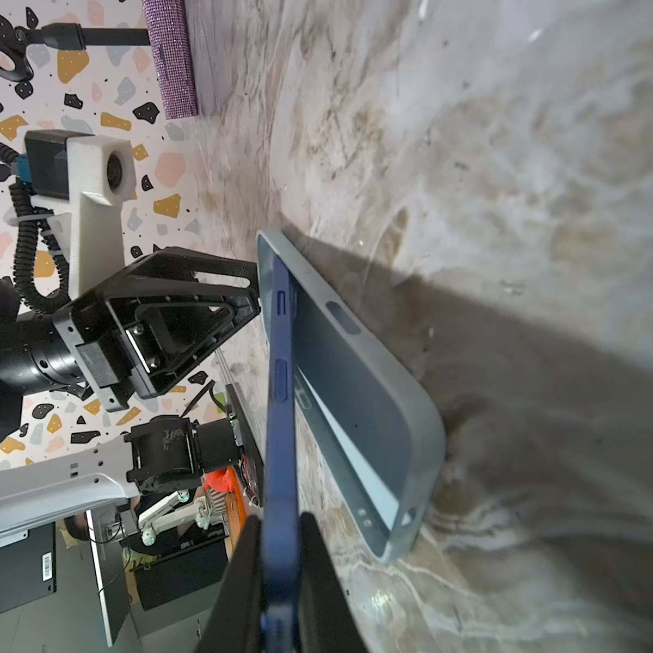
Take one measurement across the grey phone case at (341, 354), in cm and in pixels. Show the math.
True size ≈ 13.4 cm
Endpoints: (280, 232), (422, 518)
Size in pixels = √((422 − 280)² + (518 − 232)²) = 319 px
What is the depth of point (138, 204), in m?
0.697
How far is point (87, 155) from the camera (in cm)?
19.1
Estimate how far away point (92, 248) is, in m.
0.217
